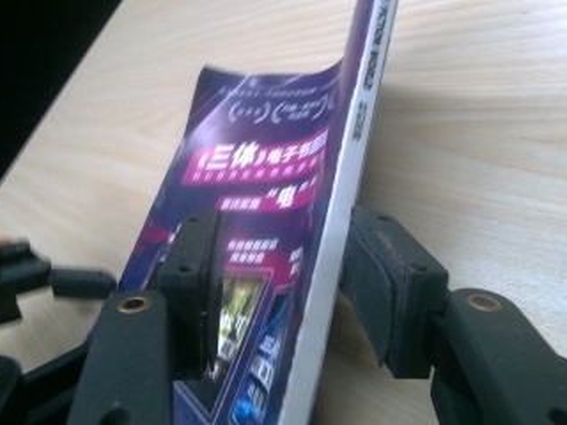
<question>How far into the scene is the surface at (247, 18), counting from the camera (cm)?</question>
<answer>32.3 centimeters</answer>
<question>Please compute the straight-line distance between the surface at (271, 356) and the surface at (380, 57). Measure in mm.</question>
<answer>115 millimeters</answer>
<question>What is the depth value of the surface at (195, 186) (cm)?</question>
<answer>23.7 centimeters</answer>
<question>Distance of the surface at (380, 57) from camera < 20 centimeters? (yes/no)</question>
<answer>Yes</answer>
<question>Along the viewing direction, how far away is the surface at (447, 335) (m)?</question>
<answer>0.070 meters</answer>
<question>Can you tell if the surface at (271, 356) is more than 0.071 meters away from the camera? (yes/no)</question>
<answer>Yes</answer>
